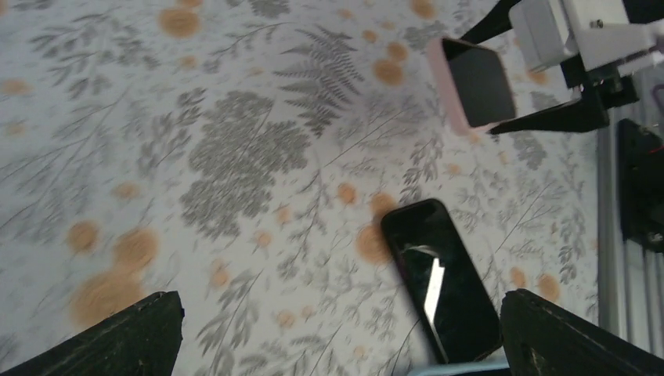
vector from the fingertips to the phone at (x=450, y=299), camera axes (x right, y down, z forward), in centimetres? [10.7, 7.0, 21.9]
